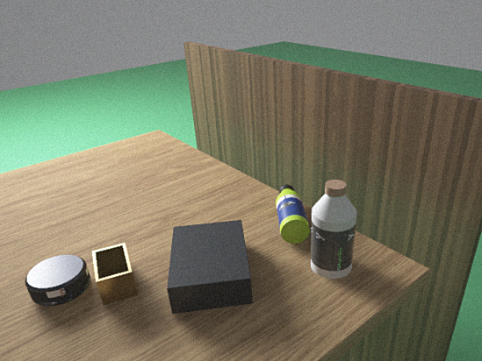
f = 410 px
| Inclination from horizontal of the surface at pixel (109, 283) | 89 deg |
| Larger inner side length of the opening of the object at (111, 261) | 3 in |
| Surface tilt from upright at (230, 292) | 0 deg |
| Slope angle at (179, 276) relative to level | 0 deg |
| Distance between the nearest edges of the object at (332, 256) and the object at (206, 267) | 4 in |
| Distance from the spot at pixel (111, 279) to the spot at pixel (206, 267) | 5 in |
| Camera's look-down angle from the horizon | 27 deg |
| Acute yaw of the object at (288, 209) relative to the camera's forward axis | 2 deg |
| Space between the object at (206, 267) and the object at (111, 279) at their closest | 2 in |
